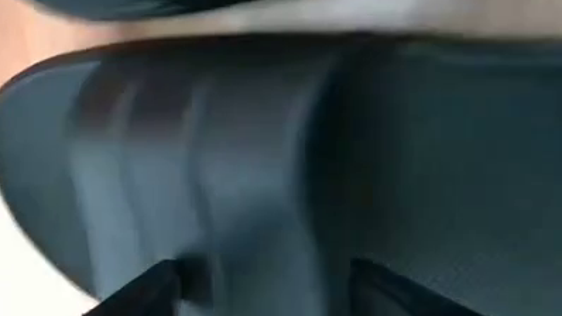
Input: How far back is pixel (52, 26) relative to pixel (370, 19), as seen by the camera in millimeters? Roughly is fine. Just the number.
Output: 41
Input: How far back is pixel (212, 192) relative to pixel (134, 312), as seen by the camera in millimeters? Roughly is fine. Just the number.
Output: 38
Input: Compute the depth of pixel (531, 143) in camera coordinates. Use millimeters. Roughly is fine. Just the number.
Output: 113
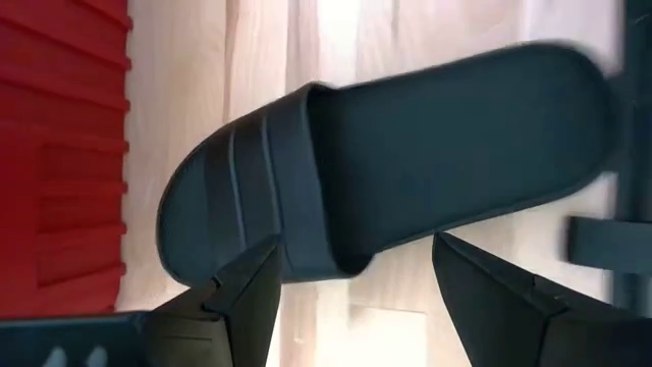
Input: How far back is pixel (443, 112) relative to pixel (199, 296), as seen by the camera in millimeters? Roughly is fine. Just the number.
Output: 96
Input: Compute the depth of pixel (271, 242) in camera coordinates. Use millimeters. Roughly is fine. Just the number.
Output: 96
